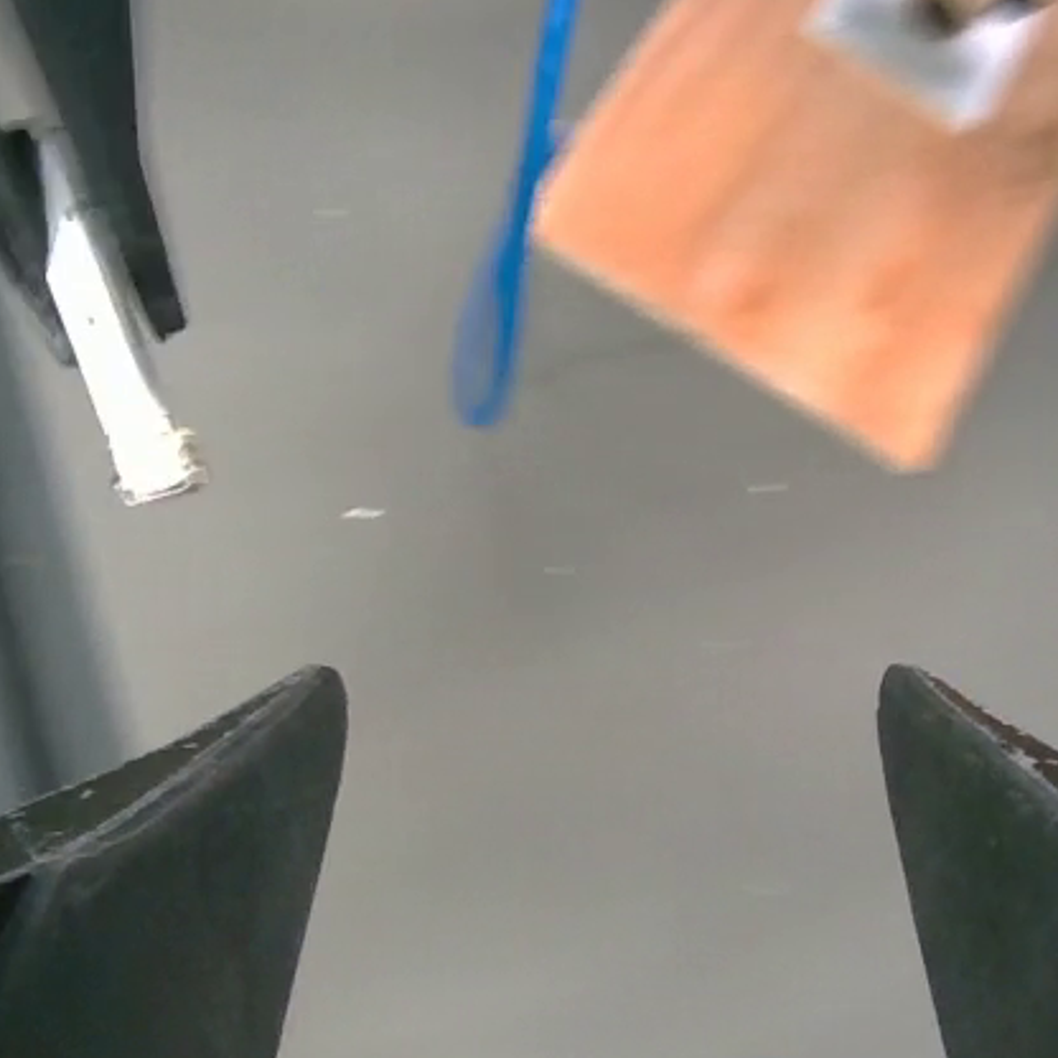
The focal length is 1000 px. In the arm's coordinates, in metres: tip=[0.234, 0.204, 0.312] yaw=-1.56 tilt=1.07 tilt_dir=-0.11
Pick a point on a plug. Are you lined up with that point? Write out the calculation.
Plug: at (123, 395)
Going straight down, the gripper lands at: (468, 721)
Gap right in the picture ≈ -0.072 m
Gap up in the picture ≈ 0.041 m
Picture right, in the arm's axes = (cos(yaw), sin(yaw)) = (cos(-1.56), sin(-1.56)) = (0.011, -1.000)
Picture up, in the arm's axes = (-sin(yaw), cos(yaw)) = (1.000, 0.011)
Move = gap right * picture right + gap up * picture up = -0.072 * (0.011, -1.000) + 0.041 * (1.000, 0.011) = (0.040, 0.072) m
Goal = tip + move = (0.234, 0.204) + (0.040, 0.072) = (0.274, 0.276) m
Length of the move = sqrt(0.040^2 + 0.072^2) = 0.082 m
Lined up (within 0.02 m)? 0.082 >= 0.02, so no
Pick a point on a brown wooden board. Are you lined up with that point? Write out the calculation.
Brown wooden board: at (838, 192)
Going straight down, the gripper lands at: (468, 721)
Gap right in the picture ≈ 0.168 m
Gap up in the picture ≈ 0.259 m
Picture right, in the arm's axes = (cos(yaw), sin(yaw)) = (cos(-1.56), sin(-1.56)) = (0.011, -1.000)
Picture up, in the arm's axes = (-sin(yaw), cos(yaw)) = (1.000, 0.011)
Move = gap right * picture right + gap up * picture up = 0.168 * (0.011, -1.000) + 0.259 * (1.000, 0.011) = (0.261, -0.165) m
Goal = tip + move = (0.234, 0.204) + (0.261, -0.165) = (0.495, 0.039) m
Length of the move = sqrt(0.261^2 + (-0.165)^2) = 0.309 m
Lined up (within 0.02 m)? 0.309 >= 0.02, so no
